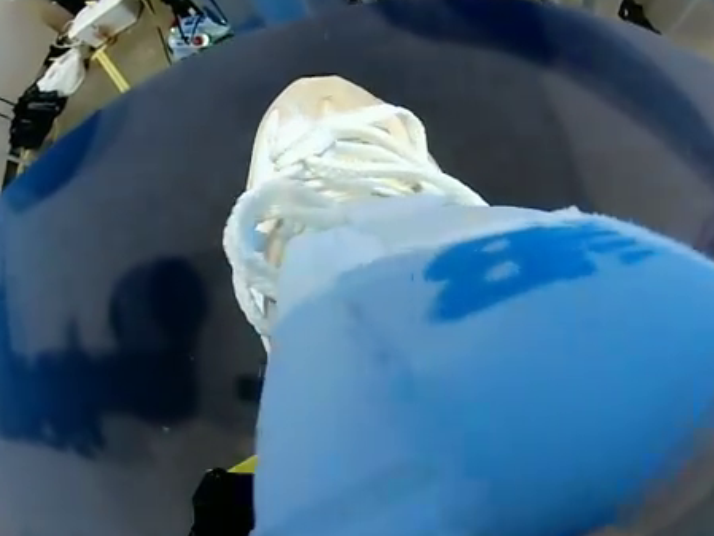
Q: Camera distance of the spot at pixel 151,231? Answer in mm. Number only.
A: 208
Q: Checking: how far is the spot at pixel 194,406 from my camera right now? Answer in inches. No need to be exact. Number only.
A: 7
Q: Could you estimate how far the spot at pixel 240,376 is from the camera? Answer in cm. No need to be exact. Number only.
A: 19
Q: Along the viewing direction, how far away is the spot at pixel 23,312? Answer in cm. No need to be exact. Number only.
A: 22
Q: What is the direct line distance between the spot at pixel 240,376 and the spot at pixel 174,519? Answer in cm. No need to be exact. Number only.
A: 15
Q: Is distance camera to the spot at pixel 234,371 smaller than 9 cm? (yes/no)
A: no
